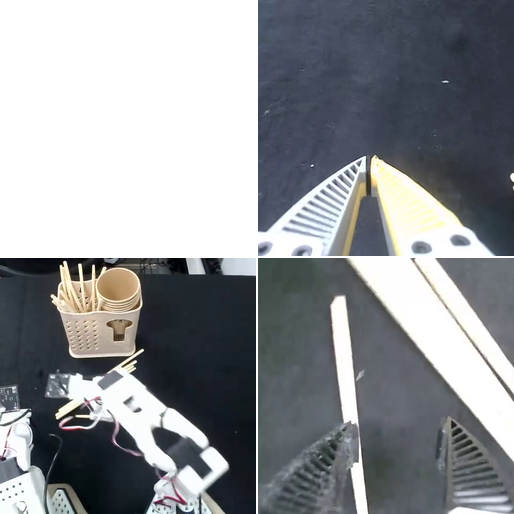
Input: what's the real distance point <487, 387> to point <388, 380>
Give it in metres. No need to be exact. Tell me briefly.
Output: Around 0.05 m, point to point.
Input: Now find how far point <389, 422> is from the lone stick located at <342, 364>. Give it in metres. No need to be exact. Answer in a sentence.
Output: I'd say 0.04 m.
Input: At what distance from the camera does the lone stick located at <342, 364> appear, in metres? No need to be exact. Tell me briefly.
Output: 0.14 m, roughly.
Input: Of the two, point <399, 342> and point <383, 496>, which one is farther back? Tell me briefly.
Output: Point <383, 496>, by depth.
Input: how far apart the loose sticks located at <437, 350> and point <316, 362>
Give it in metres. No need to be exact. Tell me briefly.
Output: Estimated: 0.06 m.
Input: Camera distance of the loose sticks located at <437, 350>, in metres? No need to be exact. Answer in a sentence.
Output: It's 0.14 m away.
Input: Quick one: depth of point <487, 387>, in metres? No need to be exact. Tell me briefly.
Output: About 0.15 m.
